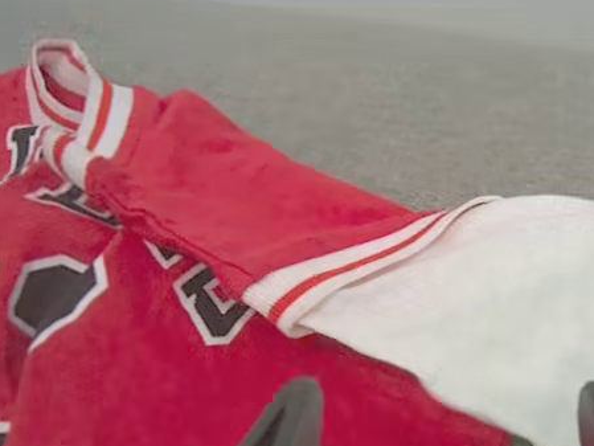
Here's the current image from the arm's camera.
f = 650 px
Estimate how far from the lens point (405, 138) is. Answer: Maybe 30.2 centimetres.
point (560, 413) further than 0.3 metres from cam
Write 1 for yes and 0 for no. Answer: 0
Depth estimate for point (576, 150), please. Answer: The depth is 28.3 centimetres.
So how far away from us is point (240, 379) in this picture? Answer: Estimated at 19.3 centimetres.
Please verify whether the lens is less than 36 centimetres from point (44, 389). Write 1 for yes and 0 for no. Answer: 1
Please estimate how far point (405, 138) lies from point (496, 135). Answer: The distance is about 4.3 centimetres.
